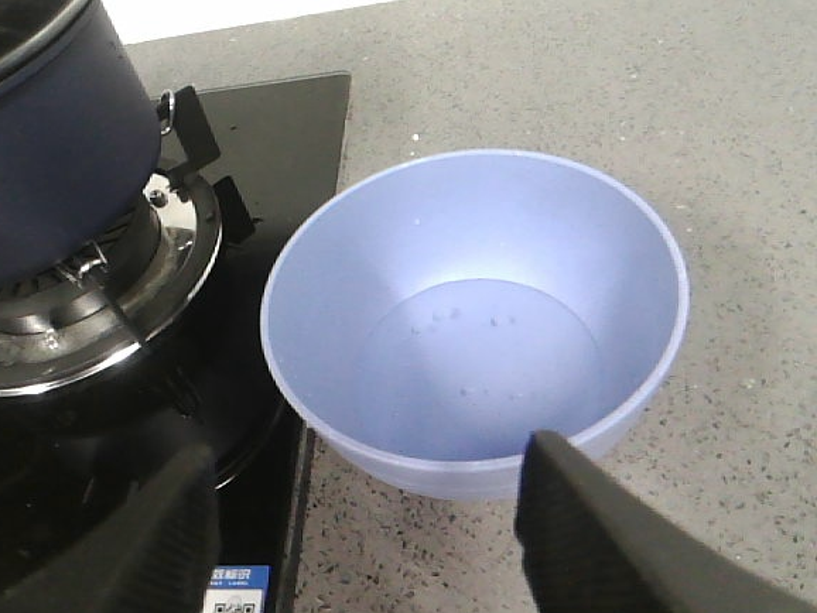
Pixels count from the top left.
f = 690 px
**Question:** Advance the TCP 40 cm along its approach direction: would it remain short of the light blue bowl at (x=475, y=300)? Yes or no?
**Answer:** No.

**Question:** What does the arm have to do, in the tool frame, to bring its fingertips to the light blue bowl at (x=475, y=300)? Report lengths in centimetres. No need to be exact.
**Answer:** Move the gripper 5 cm right, 4 cm down and 20 cm forward.

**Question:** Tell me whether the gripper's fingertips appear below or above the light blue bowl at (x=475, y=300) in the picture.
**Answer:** In the picture, the gripper's fingertips are below the light blue bowl at (x=475, y=300).

